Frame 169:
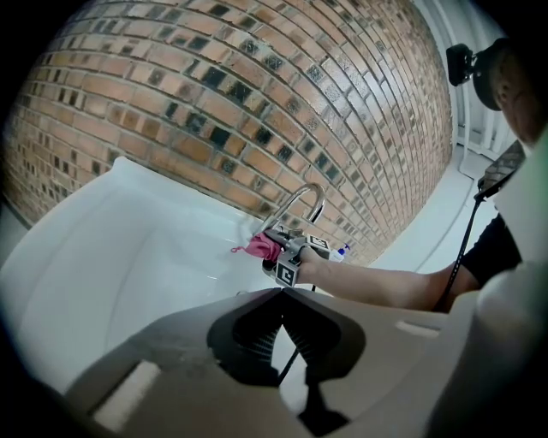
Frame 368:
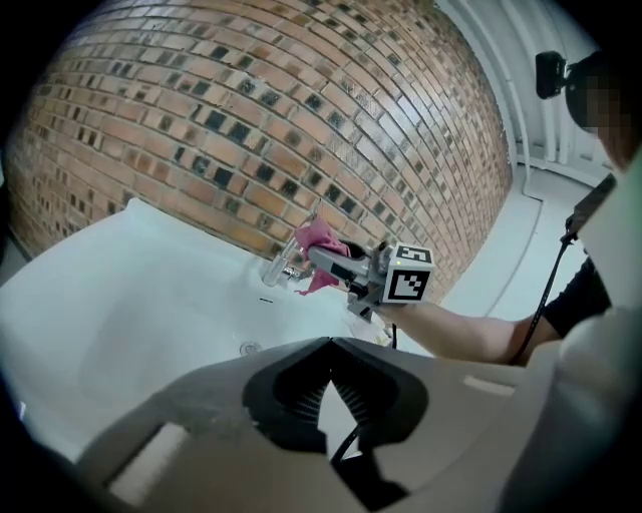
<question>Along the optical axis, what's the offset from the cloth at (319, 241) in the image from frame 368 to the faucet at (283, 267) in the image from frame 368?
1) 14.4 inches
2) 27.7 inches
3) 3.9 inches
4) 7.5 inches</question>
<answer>4</answer>
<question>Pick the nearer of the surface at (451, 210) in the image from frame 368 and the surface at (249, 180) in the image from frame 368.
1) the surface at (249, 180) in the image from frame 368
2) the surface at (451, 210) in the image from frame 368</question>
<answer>1</answer>
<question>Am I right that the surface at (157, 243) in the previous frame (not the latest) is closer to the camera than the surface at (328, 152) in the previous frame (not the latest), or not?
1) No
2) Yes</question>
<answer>2</answer>
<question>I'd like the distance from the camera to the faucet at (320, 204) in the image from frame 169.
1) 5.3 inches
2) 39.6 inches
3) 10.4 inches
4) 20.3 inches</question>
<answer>3</answer>
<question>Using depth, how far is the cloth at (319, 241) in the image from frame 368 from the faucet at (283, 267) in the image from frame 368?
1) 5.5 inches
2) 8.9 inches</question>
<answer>2</answer>
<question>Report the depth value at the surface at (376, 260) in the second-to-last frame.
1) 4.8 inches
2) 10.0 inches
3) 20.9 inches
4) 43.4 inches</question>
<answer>4</answer>
